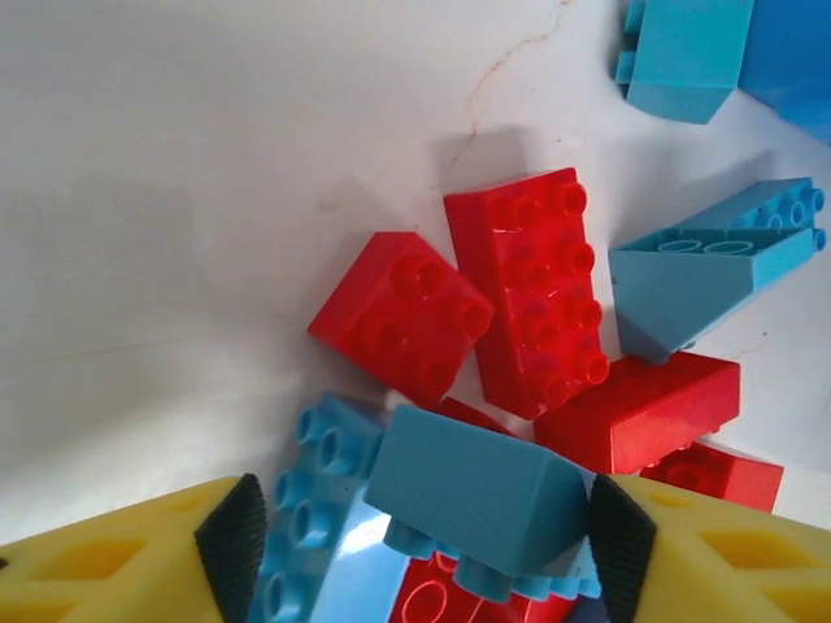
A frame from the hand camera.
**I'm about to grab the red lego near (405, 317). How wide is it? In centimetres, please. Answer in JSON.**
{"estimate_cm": 3.5}

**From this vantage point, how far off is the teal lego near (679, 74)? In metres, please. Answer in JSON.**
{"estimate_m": 0.149}

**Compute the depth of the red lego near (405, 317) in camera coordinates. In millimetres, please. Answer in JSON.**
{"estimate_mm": 115}

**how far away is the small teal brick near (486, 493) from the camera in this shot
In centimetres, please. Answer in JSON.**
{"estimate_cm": 8.5}

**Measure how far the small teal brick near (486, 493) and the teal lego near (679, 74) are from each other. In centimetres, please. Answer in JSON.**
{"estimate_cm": 13.6}

